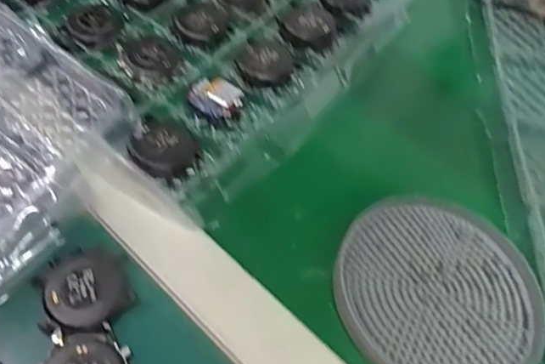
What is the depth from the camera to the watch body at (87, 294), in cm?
28.0
